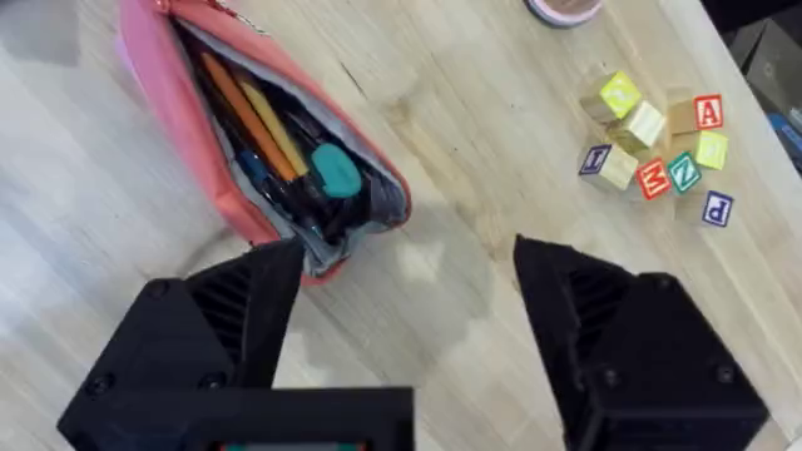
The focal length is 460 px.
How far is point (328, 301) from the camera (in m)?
0.363
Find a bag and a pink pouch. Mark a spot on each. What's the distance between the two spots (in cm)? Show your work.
Bag: at (346, 212), depth: about 33.6 cm
Pink pouch: at (152, 18), depth: about 24.2 cm
Offset in the image plane: about 13.6 cm
Depth offset = 33.6 - 24.2 = 9.4 cm
Distance = sqrt(offset in the image plane^2 + depth offset^2) = sqrt(13.6^2 + 9.4^2) = 16.5 cm
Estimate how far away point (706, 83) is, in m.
0.440
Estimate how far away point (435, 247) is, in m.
0.382
